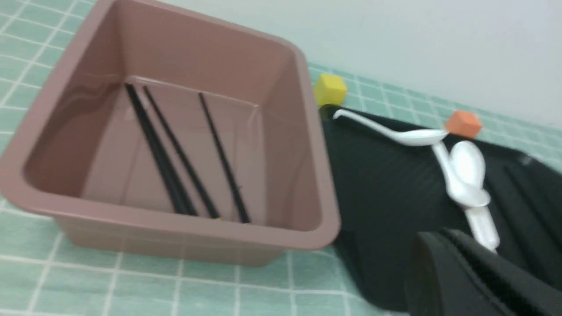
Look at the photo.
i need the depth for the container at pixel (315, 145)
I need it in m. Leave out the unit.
0.351
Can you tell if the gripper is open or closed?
No, only a dark, blurry part that may be the gripper shows at the lower right, so it's unclear.
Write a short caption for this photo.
Bin and utensils on a tiled surface
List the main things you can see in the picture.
Brown bin, black sticks, white spoon-like utensils, black mat or cloth, yellow block, orange block
